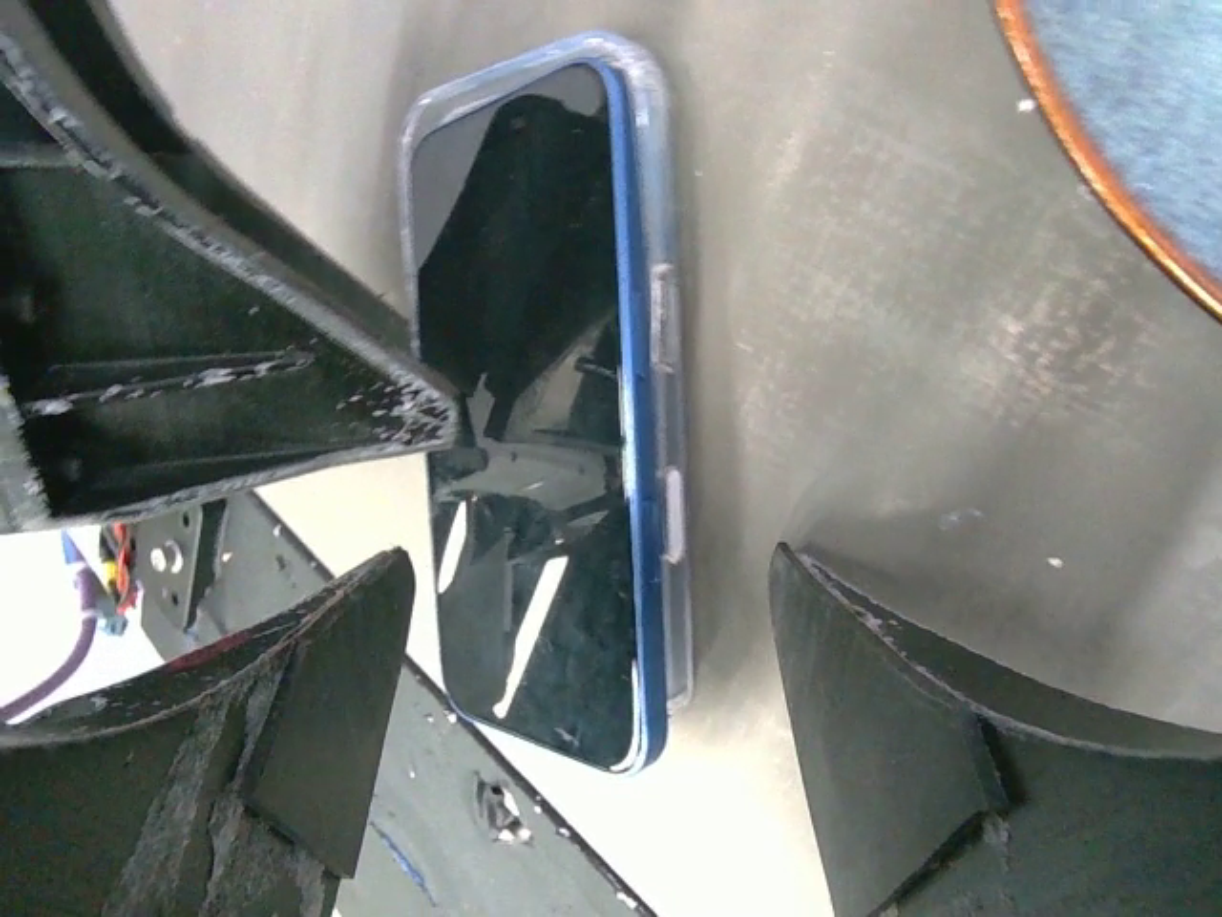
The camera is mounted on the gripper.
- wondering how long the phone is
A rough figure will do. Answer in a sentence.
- It's about 15 cm long.
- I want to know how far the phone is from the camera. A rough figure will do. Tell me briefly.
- 15 cm or so.
